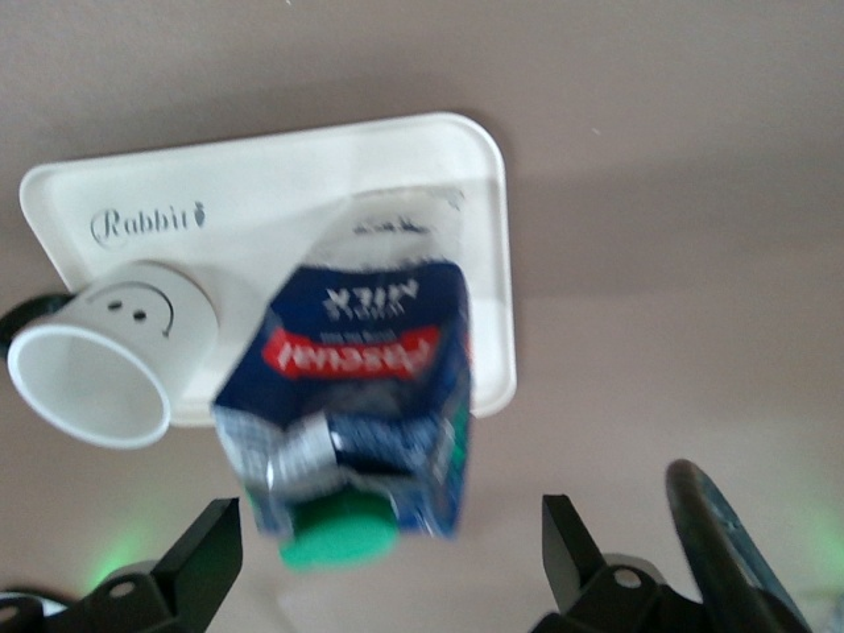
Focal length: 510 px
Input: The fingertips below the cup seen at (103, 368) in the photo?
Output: Yes
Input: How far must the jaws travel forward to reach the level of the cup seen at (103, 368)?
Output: Approximately 17.0 centimeters
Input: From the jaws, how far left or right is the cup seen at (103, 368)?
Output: 19.7 centimeters to the left
